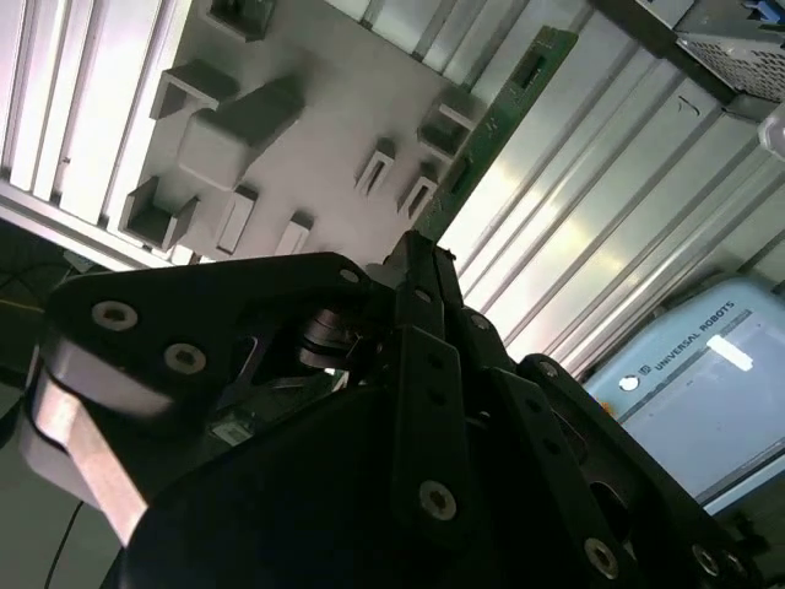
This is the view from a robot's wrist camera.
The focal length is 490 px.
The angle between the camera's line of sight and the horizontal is 58°.
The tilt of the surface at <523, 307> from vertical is 90°.
